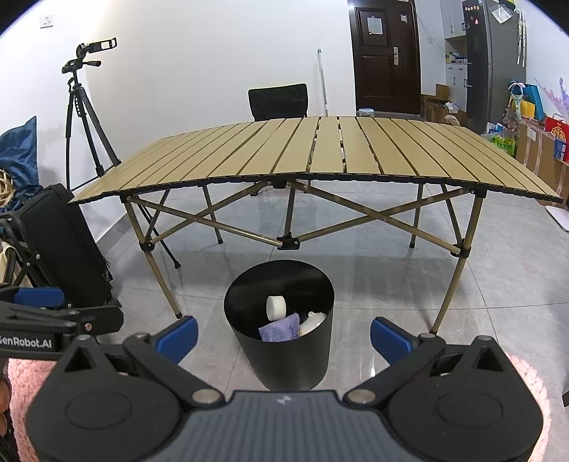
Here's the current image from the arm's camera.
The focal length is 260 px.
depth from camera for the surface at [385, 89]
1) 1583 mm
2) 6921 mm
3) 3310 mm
3
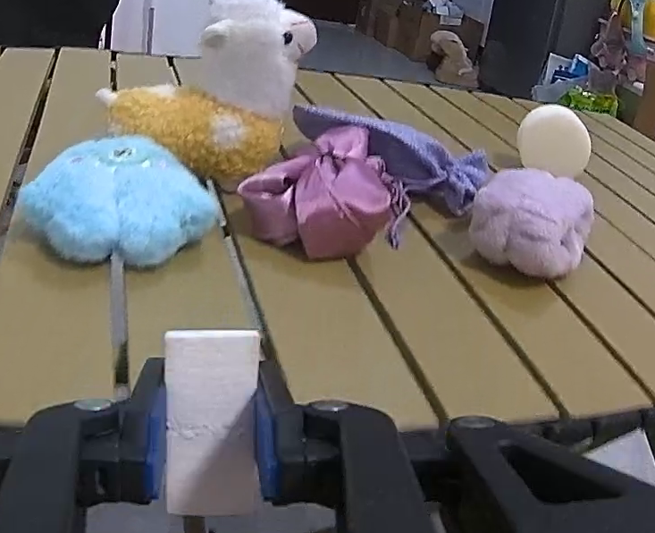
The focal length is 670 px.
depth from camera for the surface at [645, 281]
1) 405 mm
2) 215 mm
1
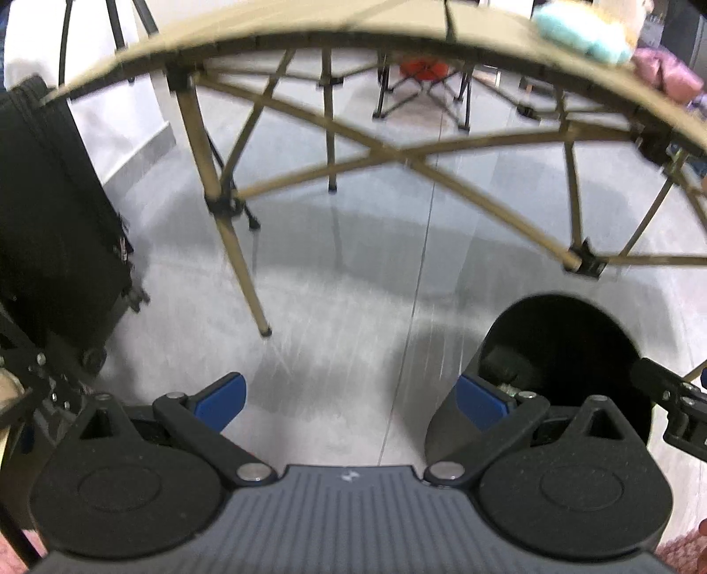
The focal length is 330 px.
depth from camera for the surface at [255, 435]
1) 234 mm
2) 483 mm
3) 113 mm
2
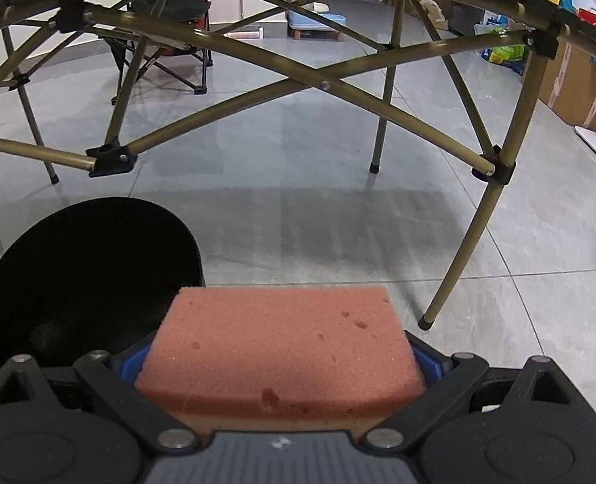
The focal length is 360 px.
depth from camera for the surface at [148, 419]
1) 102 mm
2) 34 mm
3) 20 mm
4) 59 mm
4
